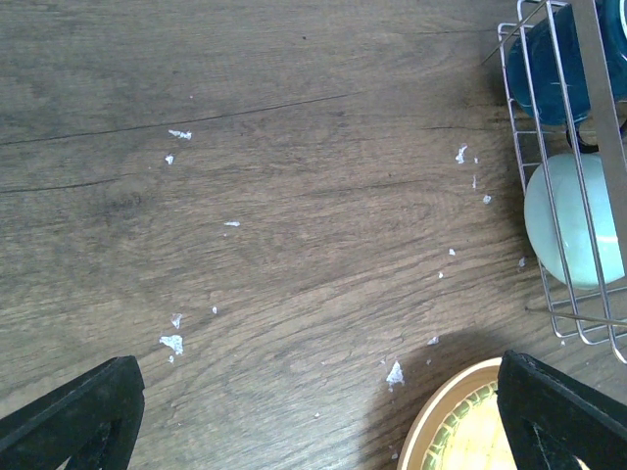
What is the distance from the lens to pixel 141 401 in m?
0.097

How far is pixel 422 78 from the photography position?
1.107ft

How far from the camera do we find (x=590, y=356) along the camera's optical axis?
36.1 cm

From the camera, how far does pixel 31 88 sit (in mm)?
237

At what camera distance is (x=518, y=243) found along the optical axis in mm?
349

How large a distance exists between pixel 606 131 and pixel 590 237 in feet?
0.235

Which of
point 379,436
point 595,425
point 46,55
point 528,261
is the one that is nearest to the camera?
point 595,425

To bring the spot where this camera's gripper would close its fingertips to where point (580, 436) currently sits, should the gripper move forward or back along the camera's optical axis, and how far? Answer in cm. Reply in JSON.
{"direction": "back", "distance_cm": 3.0}

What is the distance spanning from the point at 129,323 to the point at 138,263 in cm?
3.8

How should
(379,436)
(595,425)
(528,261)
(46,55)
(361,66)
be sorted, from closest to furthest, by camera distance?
1. (595,425)
2. (46,55)
3. (379,436)
4. (361,66)
5. (528,261)

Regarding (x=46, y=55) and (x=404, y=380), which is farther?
(x=404, y=380)

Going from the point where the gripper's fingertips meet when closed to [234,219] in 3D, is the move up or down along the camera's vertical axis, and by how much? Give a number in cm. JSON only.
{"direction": "up", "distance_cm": 4.8}

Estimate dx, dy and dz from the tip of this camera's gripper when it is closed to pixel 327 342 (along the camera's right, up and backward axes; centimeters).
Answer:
(0.7, -4.1, -18.4)

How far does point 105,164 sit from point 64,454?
0.713 ft

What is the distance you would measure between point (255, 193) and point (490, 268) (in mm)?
213

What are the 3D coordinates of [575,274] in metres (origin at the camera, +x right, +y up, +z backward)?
(0.199, -0.028, -0.293)

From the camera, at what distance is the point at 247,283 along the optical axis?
26.5 cm

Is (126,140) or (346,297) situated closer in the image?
(126,140)

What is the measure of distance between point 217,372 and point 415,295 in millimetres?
161

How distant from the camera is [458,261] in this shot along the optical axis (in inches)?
12.80

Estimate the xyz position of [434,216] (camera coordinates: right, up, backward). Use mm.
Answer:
(98, 18, -323)

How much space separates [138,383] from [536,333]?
35.0 cm

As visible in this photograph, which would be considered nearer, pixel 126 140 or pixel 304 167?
pixel 126 140

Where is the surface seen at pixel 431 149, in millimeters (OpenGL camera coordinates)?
(98, 77, -331)

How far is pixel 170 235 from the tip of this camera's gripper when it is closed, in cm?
18.9

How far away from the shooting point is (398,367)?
0.966ft

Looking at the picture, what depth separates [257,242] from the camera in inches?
10.68
